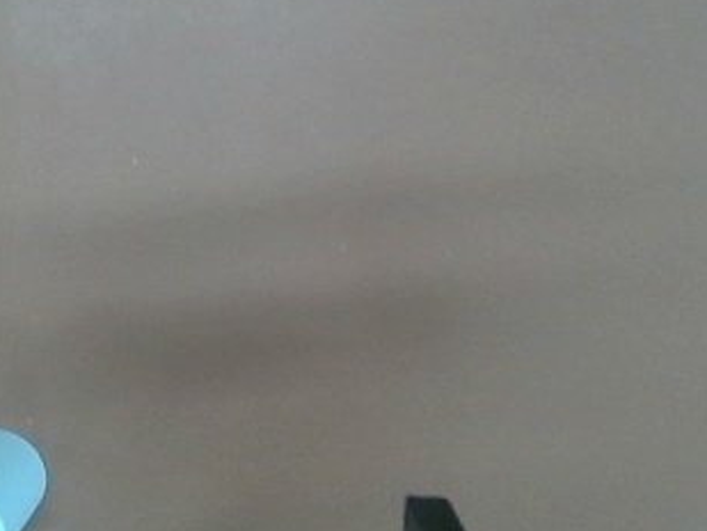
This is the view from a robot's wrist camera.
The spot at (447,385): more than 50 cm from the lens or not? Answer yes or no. Yes.
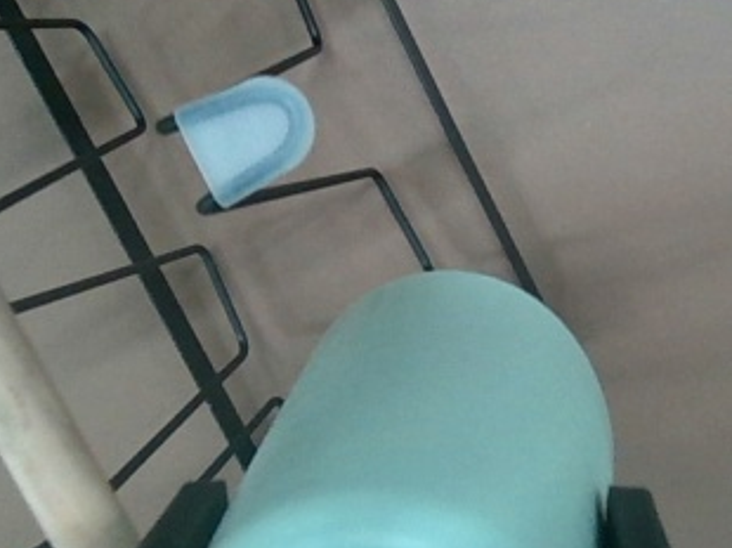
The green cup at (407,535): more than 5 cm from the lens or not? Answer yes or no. Yes.
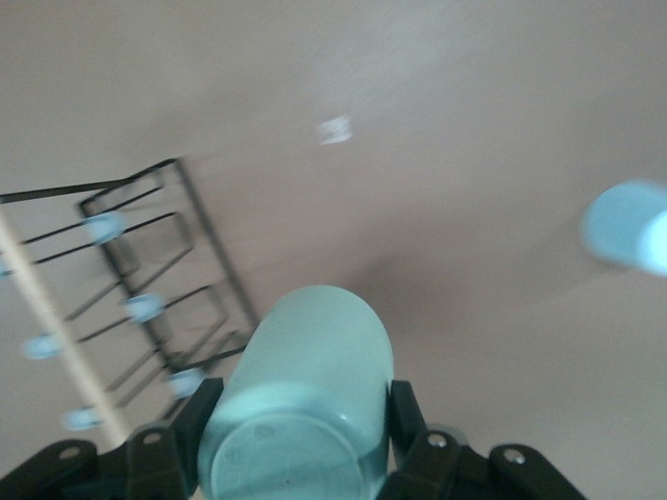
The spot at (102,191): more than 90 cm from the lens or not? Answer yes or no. No.
